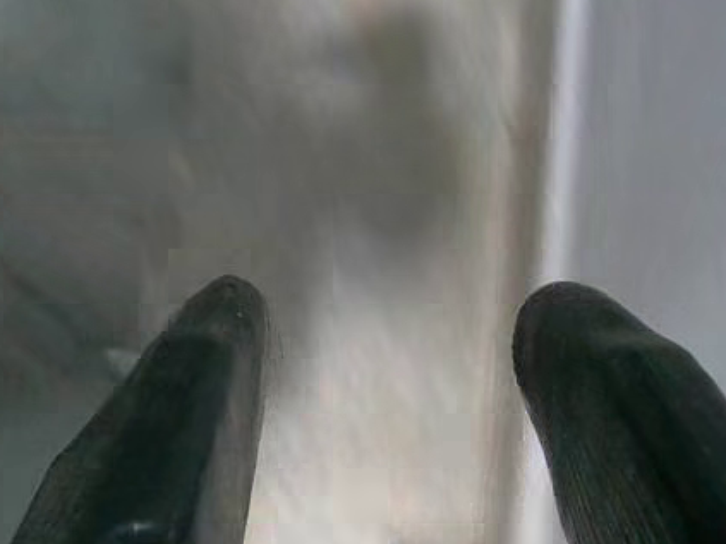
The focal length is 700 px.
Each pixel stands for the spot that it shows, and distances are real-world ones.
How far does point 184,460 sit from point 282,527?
0.616 m

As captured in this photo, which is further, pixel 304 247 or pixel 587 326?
pixel 304 247

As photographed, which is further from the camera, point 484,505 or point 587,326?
point 484,505

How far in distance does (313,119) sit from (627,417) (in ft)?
1.872

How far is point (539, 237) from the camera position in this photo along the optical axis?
1.881 feet

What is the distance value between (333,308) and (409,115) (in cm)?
18.5

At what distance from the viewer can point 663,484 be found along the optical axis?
0.209ft

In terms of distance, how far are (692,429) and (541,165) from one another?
531 mm

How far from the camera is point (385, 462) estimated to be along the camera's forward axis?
643 millimetres

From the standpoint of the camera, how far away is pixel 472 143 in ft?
2.086

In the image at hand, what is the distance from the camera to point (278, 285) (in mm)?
621

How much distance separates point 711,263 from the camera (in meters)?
0.373

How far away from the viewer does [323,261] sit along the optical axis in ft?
2.050

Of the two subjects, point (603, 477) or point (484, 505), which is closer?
point (603, 477)

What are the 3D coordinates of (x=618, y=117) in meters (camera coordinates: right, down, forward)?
(0.170, -0.103, 0.473)

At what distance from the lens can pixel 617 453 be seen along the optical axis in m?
0.071

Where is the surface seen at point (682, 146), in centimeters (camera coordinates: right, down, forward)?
(17.9, -7.0, 40.0)

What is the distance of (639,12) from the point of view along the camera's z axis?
0.451 meters

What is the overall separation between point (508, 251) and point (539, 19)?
7.72 inches

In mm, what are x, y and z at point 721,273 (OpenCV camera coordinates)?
(183, 1, 364)

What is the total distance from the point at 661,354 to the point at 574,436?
0.54 inches
